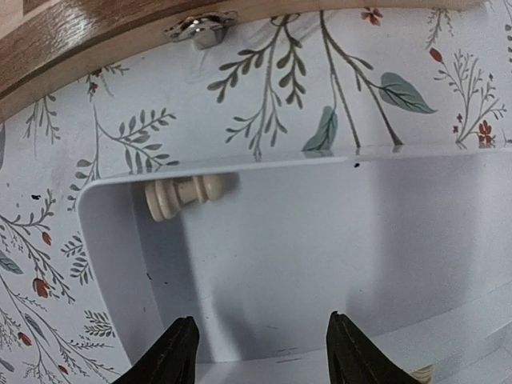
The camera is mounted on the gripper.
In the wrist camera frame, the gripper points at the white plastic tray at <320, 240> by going up.
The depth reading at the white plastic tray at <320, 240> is 4 inches.
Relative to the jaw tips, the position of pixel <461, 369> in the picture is lower.
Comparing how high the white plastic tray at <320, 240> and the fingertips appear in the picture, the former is higher.
